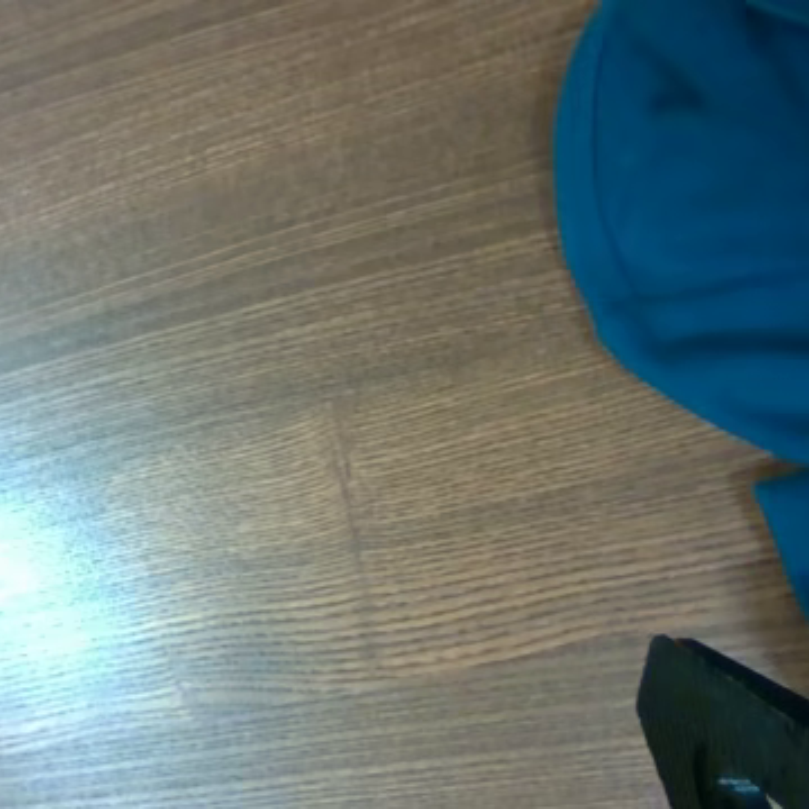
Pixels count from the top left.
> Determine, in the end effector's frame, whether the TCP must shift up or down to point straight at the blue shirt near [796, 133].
up
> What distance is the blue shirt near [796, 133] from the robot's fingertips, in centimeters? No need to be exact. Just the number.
24
